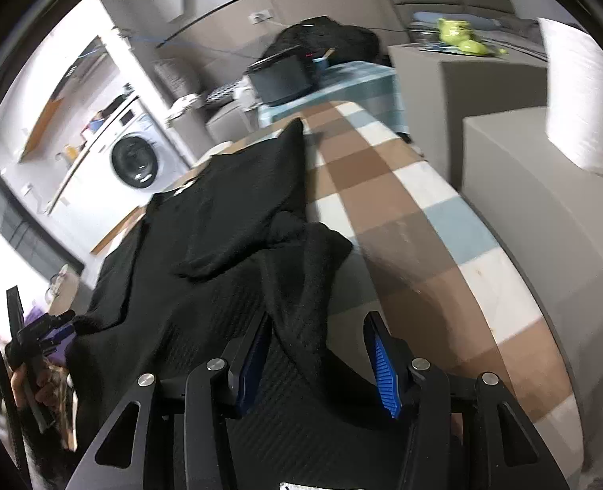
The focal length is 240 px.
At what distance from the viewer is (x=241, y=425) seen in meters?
0.12

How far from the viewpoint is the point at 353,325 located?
0.17 m

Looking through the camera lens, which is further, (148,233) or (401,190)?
(148,233)

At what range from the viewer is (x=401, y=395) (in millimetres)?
60

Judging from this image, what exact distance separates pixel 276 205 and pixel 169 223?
0.781ft

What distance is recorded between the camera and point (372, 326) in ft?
0.34

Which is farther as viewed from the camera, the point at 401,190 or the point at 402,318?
the point at 401,190

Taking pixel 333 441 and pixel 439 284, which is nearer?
pixel 333 441

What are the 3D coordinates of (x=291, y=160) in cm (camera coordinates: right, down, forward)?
(-1.3, -11.0, 30.5)

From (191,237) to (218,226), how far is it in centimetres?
5.6

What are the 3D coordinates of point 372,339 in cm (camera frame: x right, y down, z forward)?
(3.2, 4.4, 10.3)

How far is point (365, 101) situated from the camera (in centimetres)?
89.6

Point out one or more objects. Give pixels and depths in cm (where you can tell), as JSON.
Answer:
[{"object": "garment", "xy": [301, 286]}, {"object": "cover", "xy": [425, 231], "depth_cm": 19.5}, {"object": "dark pot", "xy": [280, 84], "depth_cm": 88.6}]

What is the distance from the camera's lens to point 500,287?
0.443ft

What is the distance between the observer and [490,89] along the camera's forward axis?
1.275ft

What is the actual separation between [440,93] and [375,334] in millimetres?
623

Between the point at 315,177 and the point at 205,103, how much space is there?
1.77m

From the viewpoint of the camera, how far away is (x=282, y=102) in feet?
3.16
